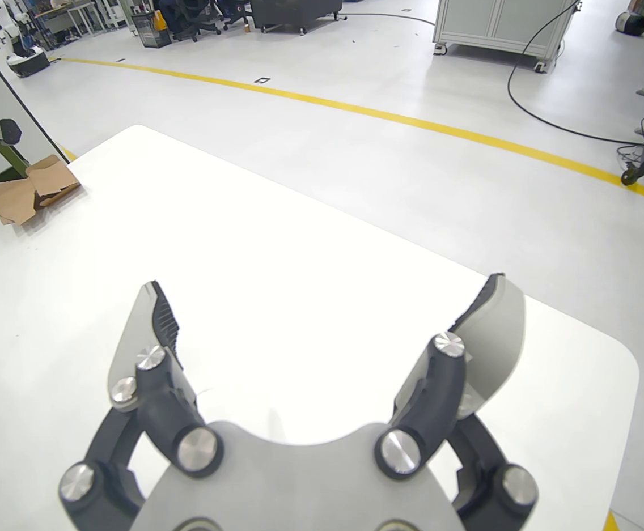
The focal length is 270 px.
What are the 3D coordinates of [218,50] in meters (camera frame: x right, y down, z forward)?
(-1.190, -2.469, 2.897)

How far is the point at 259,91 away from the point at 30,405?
2449 mm

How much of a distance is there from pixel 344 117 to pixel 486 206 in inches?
43.07

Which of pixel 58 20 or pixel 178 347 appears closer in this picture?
pixel 178 347

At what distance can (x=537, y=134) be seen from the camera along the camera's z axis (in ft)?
5.060

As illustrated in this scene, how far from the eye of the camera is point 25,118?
105.3 centimetres

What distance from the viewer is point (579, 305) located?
919mm

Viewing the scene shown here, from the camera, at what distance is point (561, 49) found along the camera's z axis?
2357mm

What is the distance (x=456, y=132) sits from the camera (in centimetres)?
159.4

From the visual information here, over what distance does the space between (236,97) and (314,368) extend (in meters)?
2.444

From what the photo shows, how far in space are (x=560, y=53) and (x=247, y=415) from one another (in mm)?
3719

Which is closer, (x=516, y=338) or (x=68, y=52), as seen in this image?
(x=516, y=338)

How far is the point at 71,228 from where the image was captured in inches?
17.45

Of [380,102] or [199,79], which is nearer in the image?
[380,102]

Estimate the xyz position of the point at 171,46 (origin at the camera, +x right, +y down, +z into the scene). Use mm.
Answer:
(-1961, -2859, 3224)

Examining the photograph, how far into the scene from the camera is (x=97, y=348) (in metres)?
0.316

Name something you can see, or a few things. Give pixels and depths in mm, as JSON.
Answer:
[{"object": "carton", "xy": [32, 192], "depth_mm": 472}]

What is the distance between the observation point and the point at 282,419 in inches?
10.17
